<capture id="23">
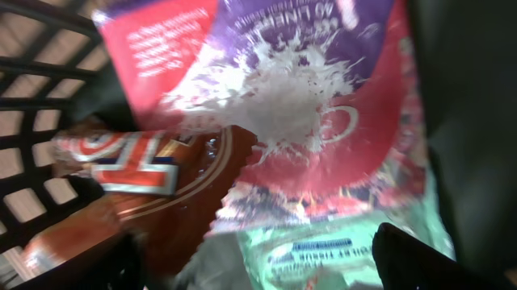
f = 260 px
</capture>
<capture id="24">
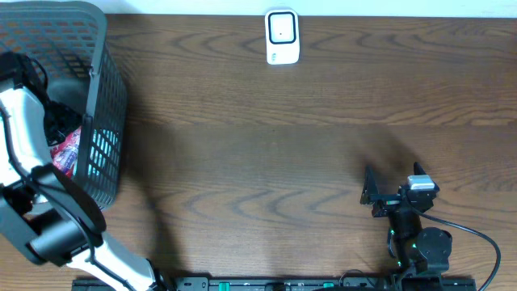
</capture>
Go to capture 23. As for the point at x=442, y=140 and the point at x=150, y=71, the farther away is the point at x=442, y=140.
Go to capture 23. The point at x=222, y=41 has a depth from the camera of 11.0 centimeters.
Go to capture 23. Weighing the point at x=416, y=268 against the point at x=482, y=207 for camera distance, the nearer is the point at x=416, y=268.
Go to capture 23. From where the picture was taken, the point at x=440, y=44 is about 14.2 centimeters away.
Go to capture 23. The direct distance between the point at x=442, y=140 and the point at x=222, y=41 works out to 13.5 centimeters.
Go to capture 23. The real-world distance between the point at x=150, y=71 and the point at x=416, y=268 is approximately 12.5 centimeters.
